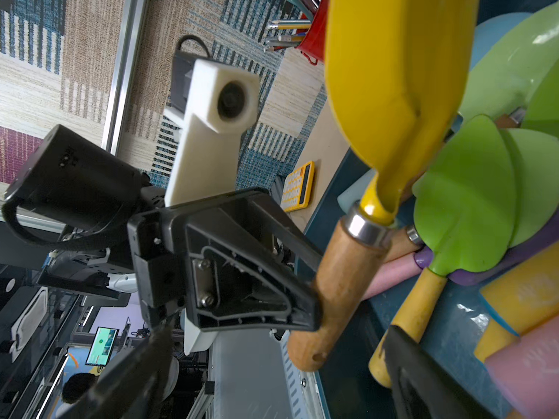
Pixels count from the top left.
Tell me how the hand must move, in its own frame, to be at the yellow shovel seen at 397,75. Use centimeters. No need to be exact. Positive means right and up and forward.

+3, +9, +1

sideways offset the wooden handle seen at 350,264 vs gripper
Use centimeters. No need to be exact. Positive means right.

+3

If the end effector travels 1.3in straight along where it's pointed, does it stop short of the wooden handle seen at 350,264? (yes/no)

no

